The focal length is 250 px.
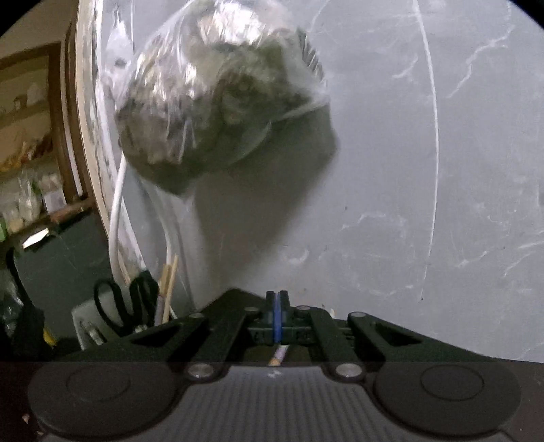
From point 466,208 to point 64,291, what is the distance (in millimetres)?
1156

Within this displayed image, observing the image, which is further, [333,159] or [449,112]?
[333,159]

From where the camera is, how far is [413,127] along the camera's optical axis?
0.736ft

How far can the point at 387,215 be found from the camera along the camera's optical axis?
0.935ft

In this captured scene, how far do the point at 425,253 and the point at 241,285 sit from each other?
0.368 metres

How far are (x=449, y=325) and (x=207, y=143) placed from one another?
0.390 metres

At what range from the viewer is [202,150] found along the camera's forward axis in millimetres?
246

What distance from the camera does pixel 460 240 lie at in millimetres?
236

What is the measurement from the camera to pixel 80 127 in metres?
0.446

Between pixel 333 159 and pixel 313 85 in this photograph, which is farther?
pixel 333 159

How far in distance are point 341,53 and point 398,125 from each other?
0.357 feet

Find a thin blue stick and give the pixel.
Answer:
(278, 316)

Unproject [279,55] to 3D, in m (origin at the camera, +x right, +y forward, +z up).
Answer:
(0.005, 0.184, 0.159)

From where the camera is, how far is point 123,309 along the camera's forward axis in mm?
252

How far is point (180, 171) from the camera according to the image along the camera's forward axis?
26.7 centimetres

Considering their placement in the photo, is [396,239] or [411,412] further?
[396,239]

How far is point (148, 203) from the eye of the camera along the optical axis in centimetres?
60.2

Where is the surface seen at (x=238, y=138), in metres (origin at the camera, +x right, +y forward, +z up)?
(-0.037, 0.244, 0.097)
